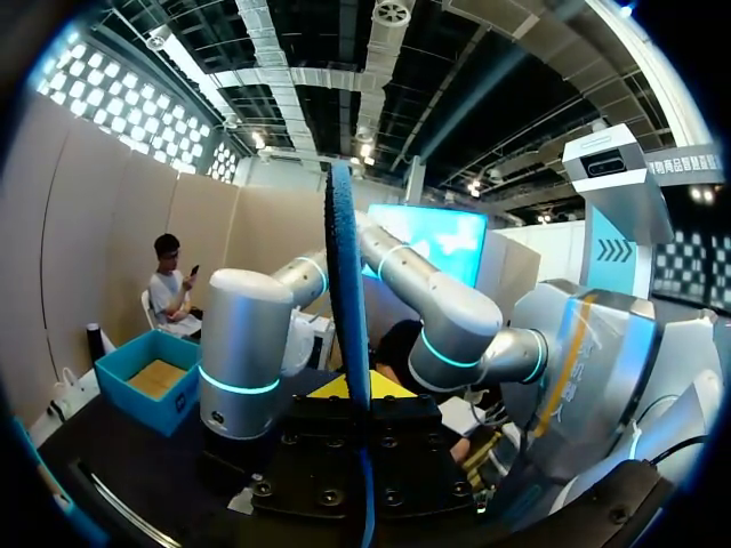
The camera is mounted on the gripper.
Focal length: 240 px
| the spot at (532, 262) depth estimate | 2.47 meters |
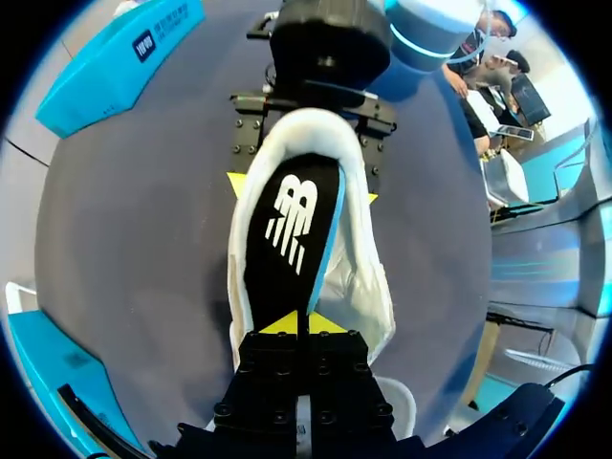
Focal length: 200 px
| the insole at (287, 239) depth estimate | 0.10 meters |
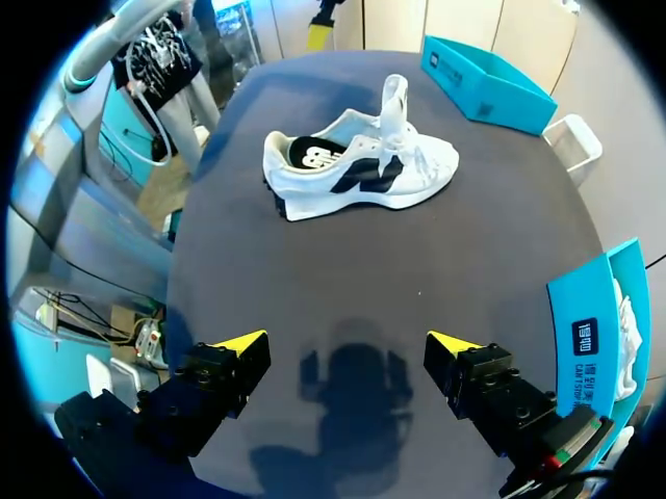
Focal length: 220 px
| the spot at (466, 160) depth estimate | 0.35 meters |
